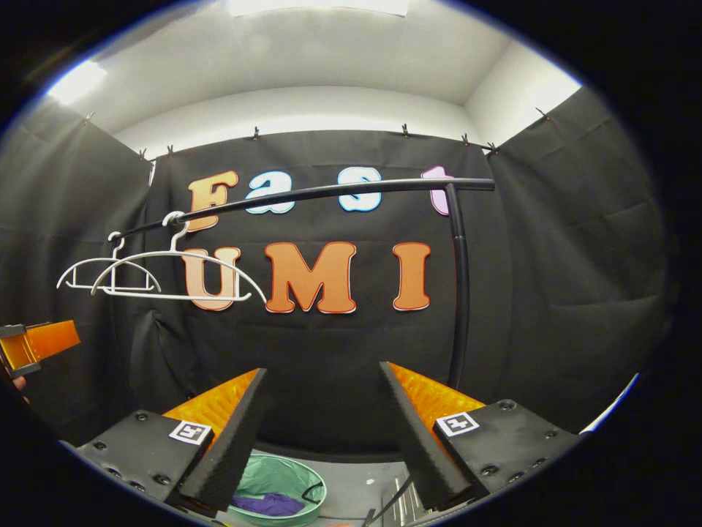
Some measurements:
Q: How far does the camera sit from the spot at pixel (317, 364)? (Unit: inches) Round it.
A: 35 inches
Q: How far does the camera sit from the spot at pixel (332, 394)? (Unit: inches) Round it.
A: 33 inches
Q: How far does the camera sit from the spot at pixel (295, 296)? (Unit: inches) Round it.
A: 36 inches
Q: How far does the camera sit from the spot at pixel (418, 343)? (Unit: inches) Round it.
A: 36 inches
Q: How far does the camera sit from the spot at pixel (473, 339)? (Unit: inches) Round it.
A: 37 inches
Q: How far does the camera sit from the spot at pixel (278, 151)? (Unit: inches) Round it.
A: 41 inches
